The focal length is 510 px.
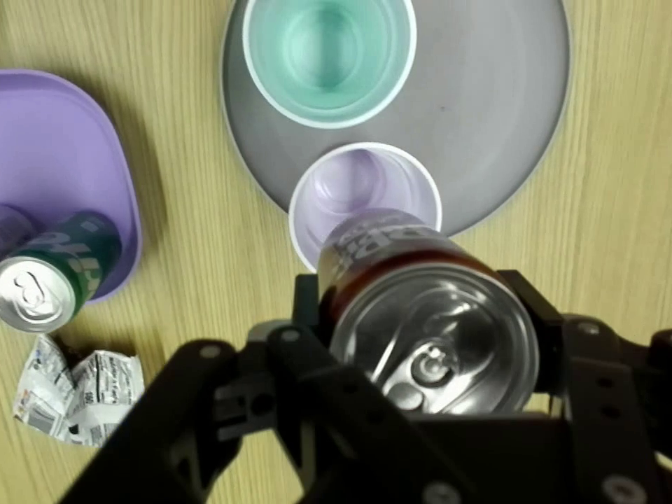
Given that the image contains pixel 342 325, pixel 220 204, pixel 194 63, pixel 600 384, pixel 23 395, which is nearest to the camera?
pixel 600 384

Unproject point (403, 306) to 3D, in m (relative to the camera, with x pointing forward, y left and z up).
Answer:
(0.139, -0.018, -0.015)

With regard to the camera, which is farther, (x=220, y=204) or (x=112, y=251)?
(x=220, y=204)

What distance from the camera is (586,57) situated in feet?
1.338

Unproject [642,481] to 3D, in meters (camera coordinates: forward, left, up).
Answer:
(0.072, -0.042, -0.031)

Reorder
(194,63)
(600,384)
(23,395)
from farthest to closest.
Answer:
(23,395) → (194,63) → (600,384)

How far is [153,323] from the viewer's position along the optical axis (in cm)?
45.2

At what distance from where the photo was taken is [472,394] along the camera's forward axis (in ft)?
0.467

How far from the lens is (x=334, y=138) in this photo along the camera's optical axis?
40.7 cm

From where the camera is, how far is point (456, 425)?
0.094 metres

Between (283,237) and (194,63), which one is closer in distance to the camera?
(194,63)

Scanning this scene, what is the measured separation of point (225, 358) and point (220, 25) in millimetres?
330

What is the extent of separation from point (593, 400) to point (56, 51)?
415 mm

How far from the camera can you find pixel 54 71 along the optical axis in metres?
0.375

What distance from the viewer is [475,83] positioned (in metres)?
0.403

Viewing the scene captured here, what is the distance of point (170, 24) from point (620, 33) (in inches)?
13.55

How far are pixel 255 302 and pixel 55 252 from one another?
0.572 feet

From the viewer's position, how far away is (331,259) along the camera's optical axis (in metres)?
0.178

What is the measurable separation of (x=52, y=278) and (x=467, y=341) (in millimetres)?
278

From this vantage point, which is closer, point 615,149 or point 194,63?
point 194,63

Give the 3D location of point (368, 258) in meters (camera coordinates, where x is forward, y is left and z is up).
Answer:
(0.152, -0.010, -0.002)

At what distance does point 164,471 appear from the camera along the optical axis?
8.1 centimetres

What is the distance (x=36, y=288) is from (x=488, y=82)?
1.171 ft
